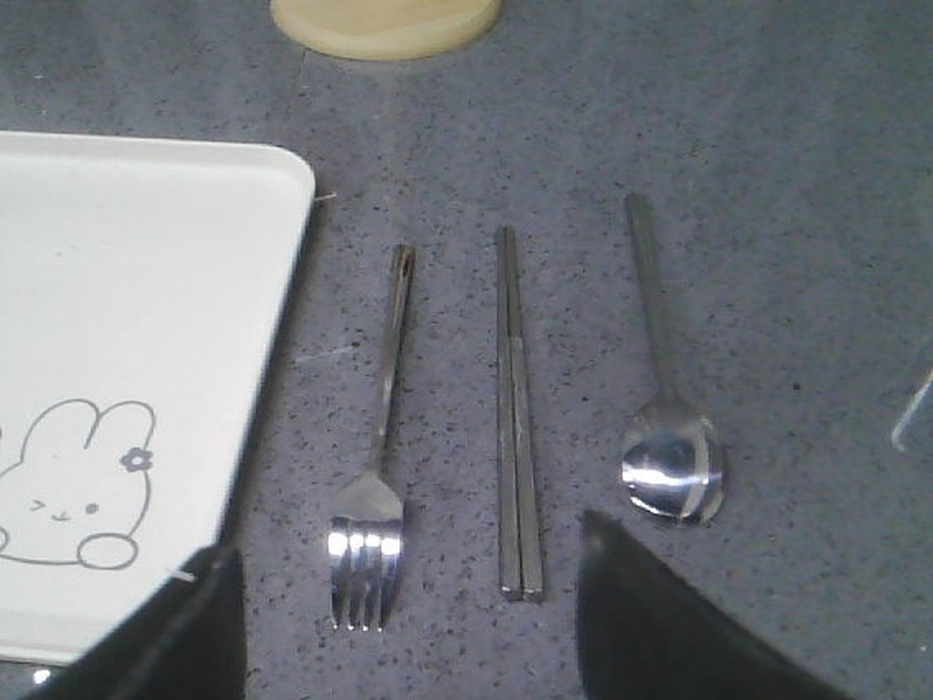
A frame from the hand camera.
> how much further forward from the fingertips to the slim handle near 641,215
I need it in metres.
roughly 0.296 metres
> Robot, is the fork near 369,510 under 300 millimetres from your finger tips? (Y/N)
Y
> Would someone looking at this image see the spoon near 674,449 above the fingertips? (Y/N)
Y
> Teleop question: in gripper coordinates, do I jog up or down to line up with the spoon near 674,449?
down
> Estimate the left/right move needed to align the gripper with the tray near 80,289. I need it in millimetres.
left: 148 millimetres
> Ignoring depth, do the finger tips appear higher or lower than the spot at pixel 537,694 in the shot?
higher
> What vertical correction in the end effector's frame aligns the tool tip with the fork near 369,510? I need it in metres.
down: 0.074 metres
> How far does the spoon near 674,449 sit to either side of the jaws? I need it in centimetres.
right: 9.7 centimetres
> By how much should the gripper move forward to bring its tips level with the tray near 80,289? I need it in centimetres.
roughly 25.7 centimetres
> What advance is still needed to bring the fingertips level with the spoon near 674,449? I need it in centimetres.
roughly 17.6 centimetres
